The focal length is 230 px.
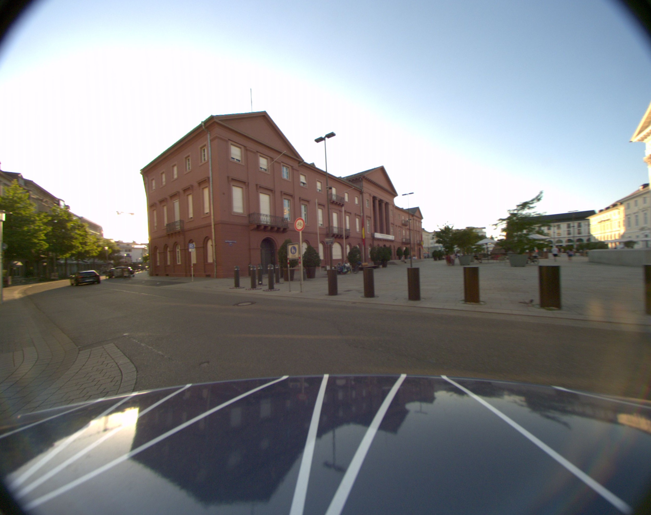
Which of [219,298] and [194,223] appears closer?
[219,298]

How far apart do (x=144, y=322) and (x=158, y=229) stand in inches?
1084

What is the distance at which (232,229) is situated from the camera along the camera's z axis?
21.3 metres

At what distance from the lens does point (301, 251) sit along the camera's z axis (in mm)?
28926

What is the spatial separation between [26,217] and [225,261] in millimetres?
26244

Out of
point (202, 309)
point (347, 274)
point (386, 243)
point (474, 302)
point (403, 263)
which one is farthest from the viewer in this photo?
point (386, 243)

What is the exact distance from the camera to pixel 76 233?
4371 cm

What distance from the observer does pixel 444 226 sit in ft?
108

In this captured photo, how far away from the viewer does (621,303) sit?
20.2ft

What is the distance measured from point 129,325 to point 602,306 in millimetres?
13014

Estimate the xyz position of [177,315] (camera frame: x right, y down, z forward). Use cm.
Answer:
(-500, 184, 763)

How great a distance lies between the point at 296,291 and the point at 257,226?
14.1m

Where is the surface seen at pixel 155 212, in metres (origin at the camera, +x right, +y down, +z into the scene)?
(-21.76, -6.01, 29.04)

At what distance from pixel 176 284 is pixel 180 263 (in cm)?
836

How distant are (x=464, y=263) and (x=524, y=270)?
985 centimetres

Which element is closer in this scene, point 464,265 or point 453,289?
point 453,289

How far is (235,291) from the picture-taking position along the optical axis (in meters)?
12.2

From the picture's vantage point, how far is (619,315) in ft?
16.7

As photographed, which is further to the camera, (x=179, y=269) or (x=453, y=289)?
(x=179, y=269)

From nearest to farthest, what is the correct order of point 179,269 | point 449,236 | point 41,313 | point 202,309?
point 202,309, point 41,313, point 179,269, point 449,236

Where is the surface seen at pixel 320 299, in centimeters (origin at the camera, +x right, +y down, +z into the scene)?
(-26, 148, 865)

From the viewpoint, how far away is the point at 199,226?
22.4 meters

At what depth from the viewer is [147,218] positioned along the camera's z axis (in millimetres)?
30947
